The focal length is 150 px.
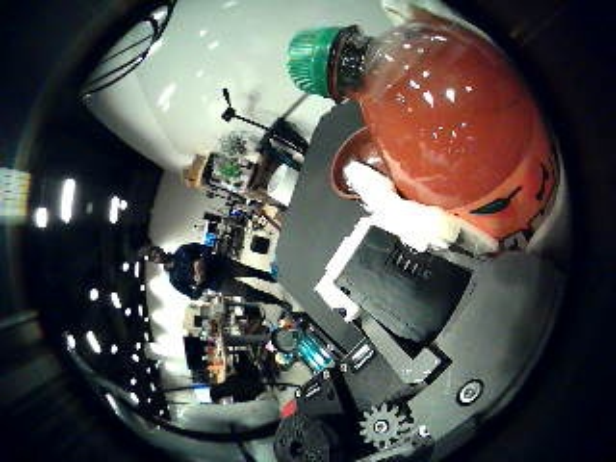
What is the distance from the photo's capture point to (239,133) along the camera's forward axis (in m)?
1.217

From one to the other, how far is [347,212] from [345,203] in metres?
0.034

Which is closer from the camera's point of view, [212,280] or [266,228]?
[212,280]

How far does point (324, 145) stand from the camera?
2.012ft

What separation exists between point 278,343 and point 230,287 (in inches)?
30.10

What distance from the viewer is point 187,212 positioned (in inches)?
160.94

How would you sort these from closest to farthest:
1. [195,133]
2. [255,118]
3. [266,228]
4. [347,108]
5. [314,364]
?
[314,364] < [347,108] < [255,118] < [195,133] < [266,228]

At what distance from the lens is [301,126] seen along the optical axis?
947 mm

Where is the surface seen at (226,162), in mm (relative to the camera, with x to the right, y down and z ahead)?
(-776, -617, 1244)

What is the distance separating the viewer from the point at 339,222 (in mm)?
424

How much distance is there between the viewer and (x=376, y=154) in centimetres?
34.2

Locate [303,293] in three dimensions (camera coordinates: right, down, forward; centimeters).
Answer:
(-1.6, 21.0, 45.7)

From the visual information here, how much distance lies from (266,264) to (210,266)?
1448 millimetres

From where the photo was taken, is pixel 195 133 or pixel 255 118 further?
pixel 195 133

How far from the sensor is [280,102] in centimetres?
75.1

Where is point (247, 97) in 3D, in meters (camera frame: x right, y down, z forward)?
(-0.393, -0.843, 0.725)

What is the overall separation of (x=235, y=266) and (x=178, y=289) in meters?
0.687

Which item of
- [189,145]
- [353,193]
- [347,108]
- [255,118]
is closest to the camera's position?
[353,193]

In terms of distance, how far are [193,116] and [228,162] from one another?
60.6 cm

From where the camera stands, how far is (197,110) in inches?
34.42

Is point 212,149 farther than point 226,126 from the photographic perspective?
Yes

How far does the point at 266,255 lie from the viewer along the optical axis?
287.6 cm

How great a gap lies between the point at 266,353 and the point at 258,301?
1.164m
